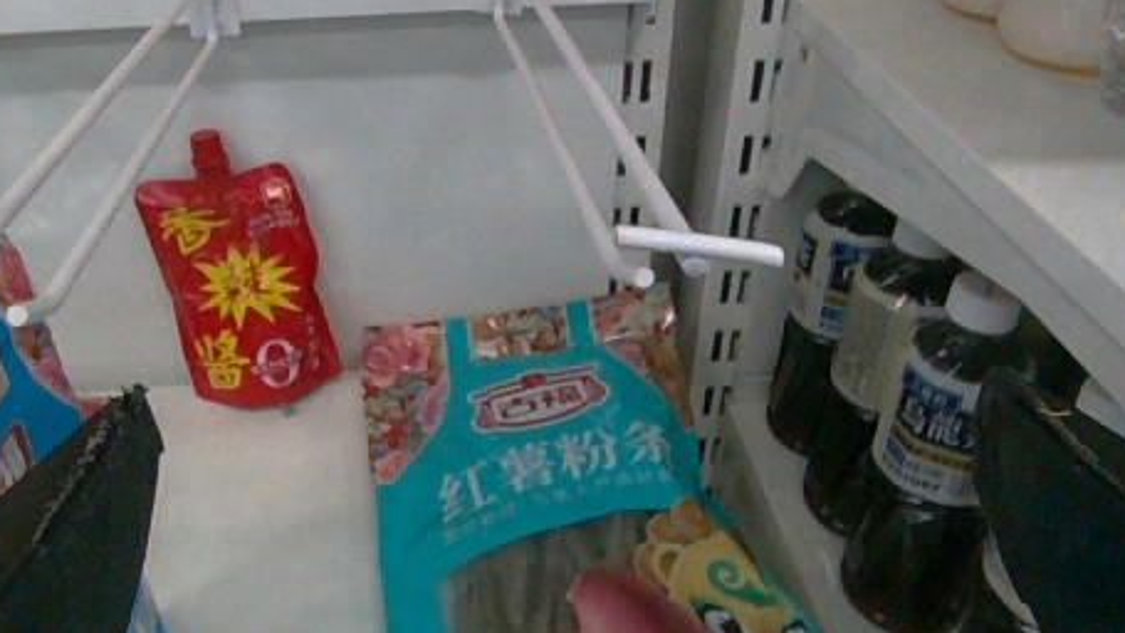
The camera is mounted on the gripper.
**Question:** For a vector drawn from the red sauce pouch to the teal sweet-potato noodle packet @ (609, 584) in image coordinates, does its horizontal component point right or left?
[A] left
[B] right
**Answer:** B

**Question:** Seen from in front of a backlit sign showing this photo, does the red sauce pouch appear to the left or right of the teal sweet-potato noodle packet @ (609, 584)?
[A] left
[B] right
**Answer:** A

**Question:** If a printer prints this photo starting from its bottom edge, which of the red sauce pouch or the teal sweet-potato noodle packet @ (609, 584) gets printed first?
[A] the teal sweet-potato noodle packet
[B] the red sauce pouch
**Answer:** A

